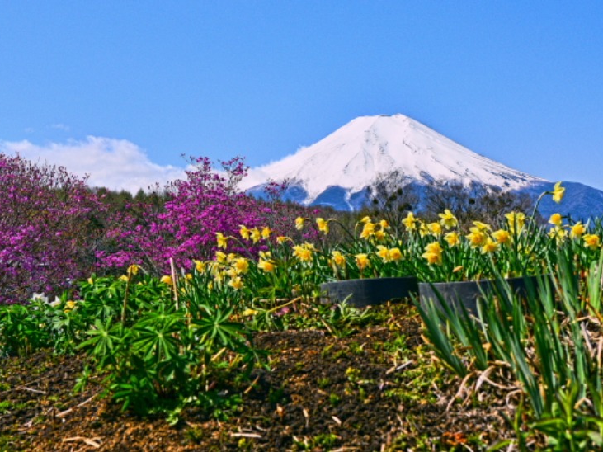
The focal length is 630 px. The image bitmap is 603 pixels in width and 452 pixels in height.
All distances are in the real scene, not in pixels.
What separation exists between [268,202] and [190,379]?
1275cm

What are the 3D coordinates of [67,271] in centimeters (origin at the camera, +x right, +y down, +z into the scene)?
(-396, 77, 1068)

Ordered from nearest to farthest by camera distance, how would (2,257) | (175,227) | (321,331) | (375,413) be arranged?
1. (375,413)
2. (321,331)
3. (2,257)
4. (175,227)

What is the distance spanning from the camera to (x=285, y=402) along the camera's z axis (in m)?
2.61

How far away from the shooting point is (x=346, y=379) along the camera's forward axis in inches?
108

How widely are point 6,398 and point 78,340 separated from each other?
2.27ft

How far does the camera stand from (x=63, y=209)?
38.3 feet

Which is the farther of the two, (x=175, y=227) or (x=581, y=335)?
(x=175, y=227)

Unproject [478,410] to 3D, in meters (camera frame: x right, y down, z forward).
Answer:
(0.69, 0.71, 2.43)

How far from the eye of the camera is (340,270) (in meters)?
4.35

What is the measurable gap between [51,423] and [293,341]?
1.21 metres

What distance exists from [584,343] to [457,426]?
672 millimetres

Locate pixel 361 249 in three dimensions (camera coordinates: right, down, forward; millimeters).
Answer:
(466, 182, 4851)

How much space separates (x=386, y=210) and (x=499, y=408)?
1820cm

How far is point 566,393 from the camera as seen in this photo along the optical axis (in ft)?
6.93

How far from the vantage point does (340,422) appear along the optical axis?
2.44 meters

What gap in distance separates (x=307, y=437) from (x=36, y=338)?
7.32 ft

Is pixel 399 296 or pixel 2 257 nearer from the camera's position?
pixel 399 296

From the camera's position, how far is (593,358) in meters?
2.45

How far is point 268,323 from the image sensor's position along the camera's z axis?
369cm

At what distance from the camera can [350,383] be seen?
107 inches

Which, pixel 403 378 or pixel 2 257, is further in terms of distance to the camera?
pixel 2 257

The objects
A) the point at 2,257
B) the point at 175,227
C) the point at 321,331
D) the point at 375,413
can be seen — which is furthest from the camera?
the point at 175,227
